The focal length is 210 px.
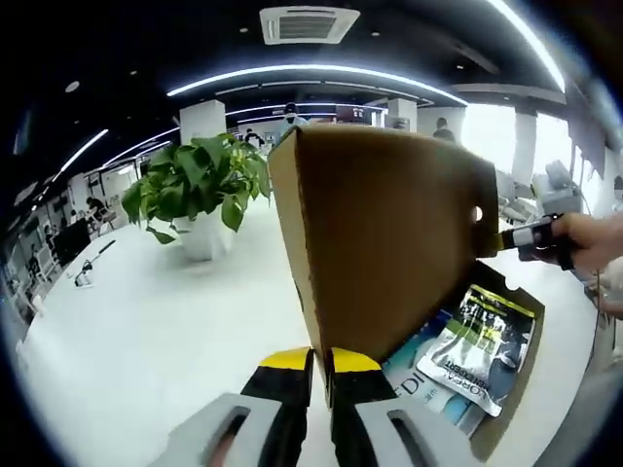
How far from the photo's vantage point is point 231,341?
26.3 centimetres

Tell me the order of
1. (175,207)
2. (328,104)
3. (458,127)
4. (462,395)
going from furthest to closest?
(328,104) > (458,127) > (175,207) > (462,395)

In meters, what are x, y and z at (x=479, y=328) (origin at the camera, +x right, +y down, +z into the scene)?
(0.193, 0.091, 0.182)

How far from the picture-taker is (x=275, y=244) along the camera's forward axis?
50.5 cm

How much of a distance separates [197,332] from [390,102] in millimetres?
6377

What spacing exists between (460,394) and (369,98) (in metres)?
6.539

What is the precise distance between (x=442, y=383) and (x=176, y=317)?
411 millimetres

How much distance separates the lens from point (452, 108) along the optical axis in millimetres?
3348

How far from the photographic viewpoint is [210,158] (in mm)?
310

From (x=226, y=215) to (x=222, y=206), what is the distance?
1.8 cm

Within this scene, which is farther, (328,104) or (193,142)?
(328,104)

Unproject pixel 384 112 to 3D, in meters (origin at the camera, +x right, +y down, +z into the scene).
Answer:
(1.858, -4.081, 4.693)

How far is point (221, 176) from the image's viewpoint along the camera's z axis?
0.361m

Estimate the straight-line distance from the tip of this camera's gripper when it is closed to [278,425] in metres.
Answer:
0.079

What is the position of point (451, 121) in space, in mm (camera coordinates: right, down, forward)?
(3264, -3315, 3552)

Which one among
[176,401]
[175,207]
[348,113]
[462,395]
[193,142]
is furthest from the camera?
[348,113]

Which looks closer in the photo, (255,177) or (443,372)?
(443,372)

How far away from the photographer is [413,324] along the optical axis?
193 millimetres

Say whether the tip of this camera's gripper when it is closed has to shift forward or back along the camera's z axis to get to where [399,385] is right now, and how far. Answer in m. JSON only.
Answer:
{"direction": "forward", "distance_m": 0.040}

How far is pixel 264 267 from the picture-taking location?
0.425 metres

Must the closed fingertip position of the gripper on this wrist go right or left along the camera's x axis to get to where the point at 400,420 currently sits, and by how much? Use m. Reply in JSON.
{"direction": "right", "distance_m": 0.029}

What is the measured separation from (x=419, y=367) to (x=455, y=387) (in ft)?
0.165

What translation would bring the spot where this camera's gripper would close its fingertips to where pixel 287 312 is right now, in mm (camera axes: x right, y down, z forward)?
(-50, 44, 190)

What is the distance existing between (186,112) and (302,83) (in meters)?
3.019

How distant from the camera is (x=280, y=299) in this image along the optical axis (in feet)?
1.122

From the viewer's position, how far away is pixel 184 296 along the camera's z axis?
0.341 m

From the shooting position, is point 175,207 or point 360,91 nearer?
point 175,207
